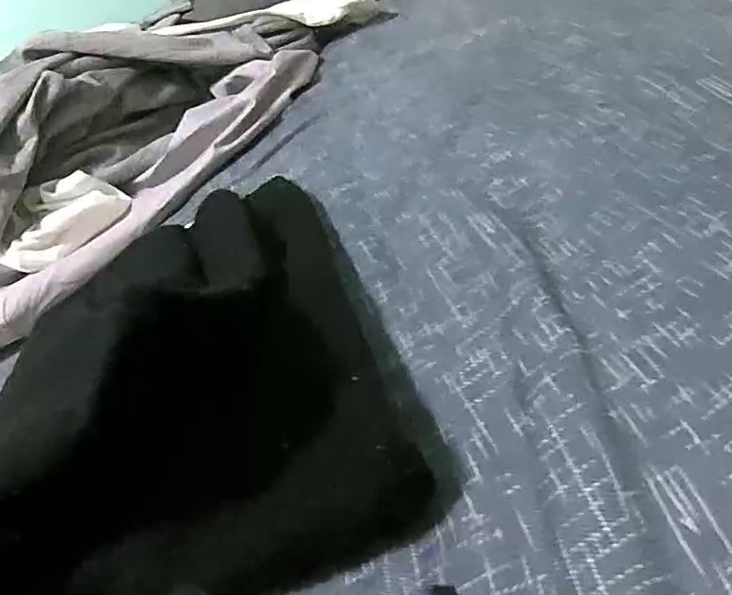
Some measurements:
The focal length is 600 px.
Find the depth of the spot at pixel (389, 495).
1. 237 millimetres 2. 534 millimetres 3. 356 millimetres 4. 158 millimetres
-> 4
What is the depth value of the spot at pixel (522, 326)?
1. 43 millimetres 2. 406 millimetres 3. 91 millimetres 4. 192 millimetres
-> 4
Report the depth value at the spot at pixel (445, 454).
1. 107 millimetres 2. 275 millimetres 3. 172 millimetres
-> 3
Report the depth value at the spot at pixel (63, 33).
1. 408 millimetres 2. 572 millimetres
-> 2
Distance from the spot at pixel (44, 7) to the spot at pixel (716, 42)?
1. 1080 millimetres 2. 705 millimetres 3. 1655 millimetres
-> 1
Is it more than 1000 millimetres from the camera to the spot at pixel (55, 73)?
1. Yes 2. No
-> 2
